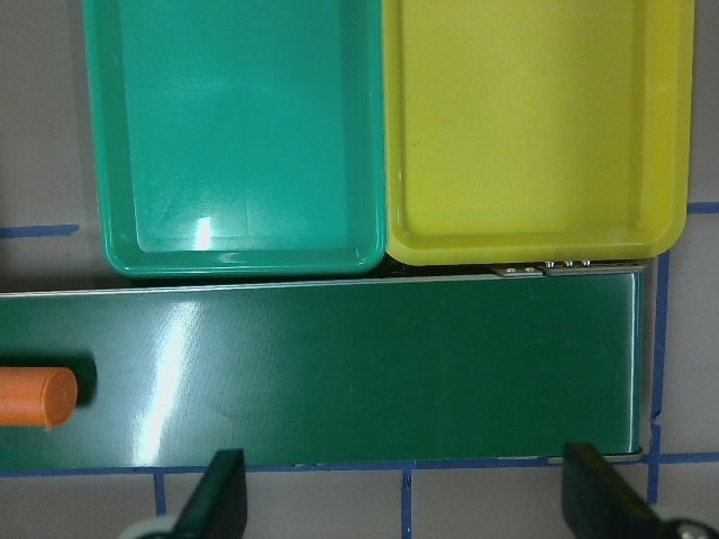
Operator: What distance is the orange cylinder at (x=38, y=395) from the robot's fingertips?
1. 14.3 inches
2. 27.9 inches
Robot: 1
